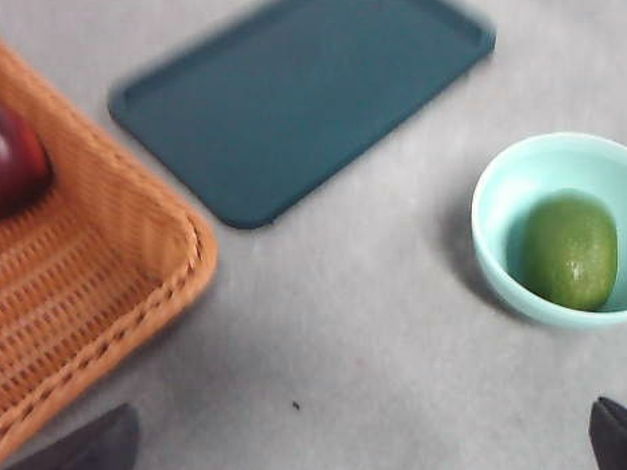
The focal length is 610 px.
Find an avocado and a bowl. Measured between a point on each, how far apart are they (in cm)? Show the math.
Avocado: pixel (573, 249), depth: about 34.4 cm
Bowl: pixel (504, 190), depth: about 40.5 cm
Difference in the image plane: about 4.8 cm
Depth difference = 40.5 - 34.4 = 6.1 cm
Straight-line distance = sqrt(difference in the image plane^2 + depth difference^2) = sqrt(4.8^2 + 6.1^2) = 7.8 cm
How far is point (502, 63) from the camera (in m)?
0.477
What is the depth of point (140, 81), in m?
0.445
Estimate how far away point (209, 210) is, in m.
0.398
